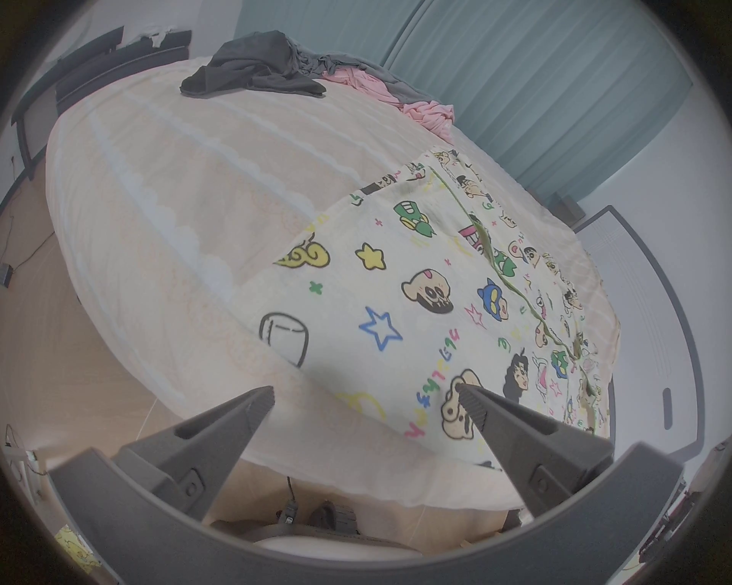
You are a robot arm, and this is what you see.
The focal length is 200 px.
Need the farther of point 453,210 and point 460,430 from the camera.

point 453,210

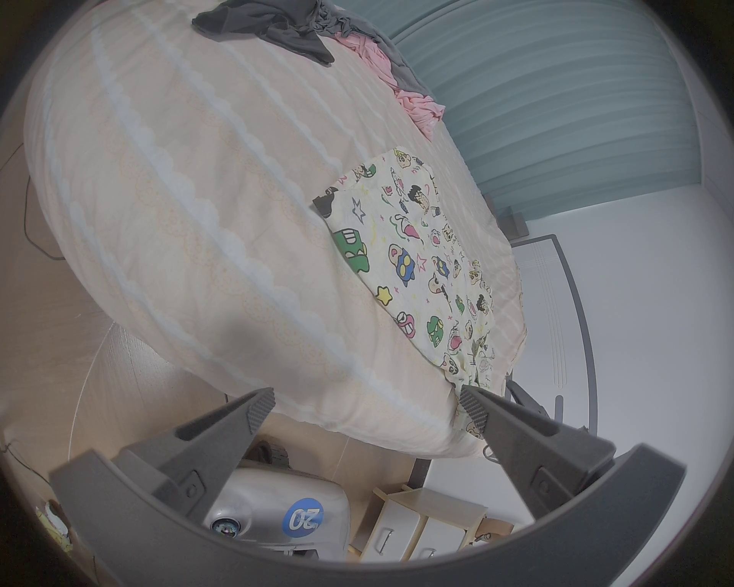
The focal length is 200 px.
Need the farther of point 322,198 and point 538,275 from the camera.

point 538,275

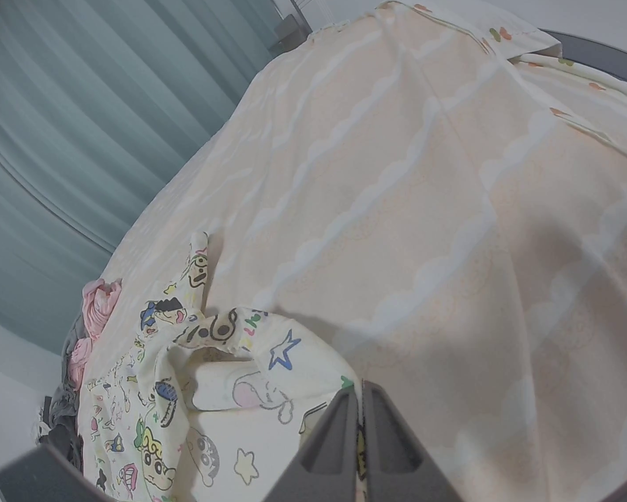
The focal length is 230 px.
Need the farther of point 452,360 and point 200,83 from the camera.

point 200,83

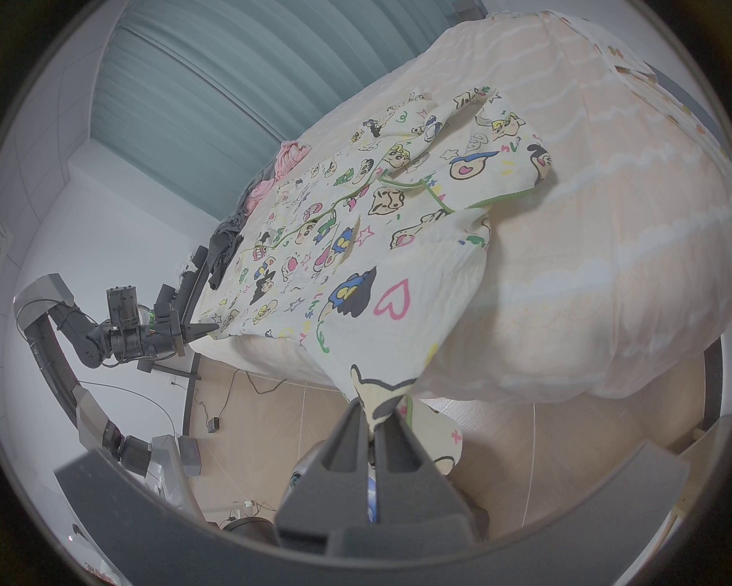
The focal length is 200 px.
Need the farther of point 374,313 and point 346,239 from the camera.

point 346,239

